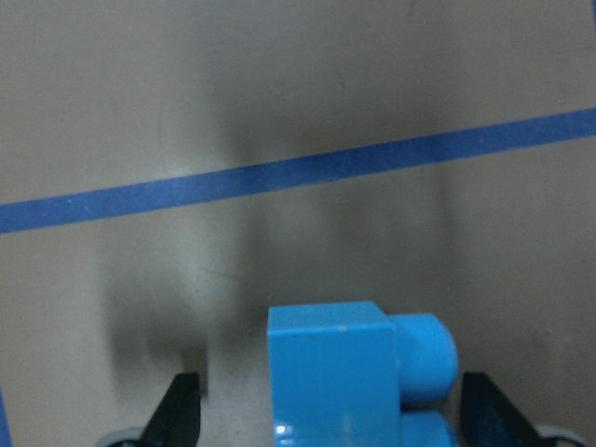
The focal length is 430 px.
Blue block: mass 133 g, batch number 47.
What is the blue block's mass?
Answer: The blue block's mass is 133 g.
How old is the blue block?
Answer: I can't tell its age from the photo.
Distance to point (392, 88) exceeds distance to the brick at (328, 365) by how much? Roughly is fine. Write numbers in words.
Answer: Three centimetres.
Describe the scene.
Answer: A bright blue block with rounded pieces beside it sits near the bottom of the view, between two dark gripper fingertips. The surface is a plain greyish colour, with a dark blue stripe running across it and more blue lines at the edges.
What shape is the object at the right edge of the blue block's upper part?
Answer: It is round, like a short cylinder with a curved edge.
